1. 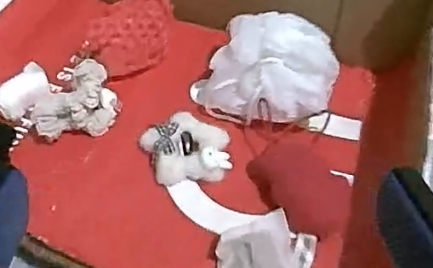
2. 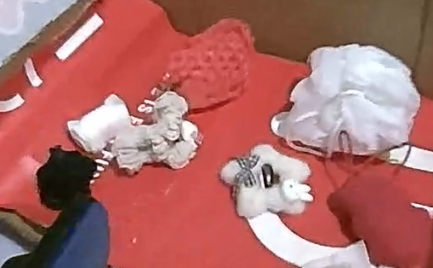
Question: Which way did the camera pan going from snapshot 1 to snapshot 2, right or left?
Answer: Left

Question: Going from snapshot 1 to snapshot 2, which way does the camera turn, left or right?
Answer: Left

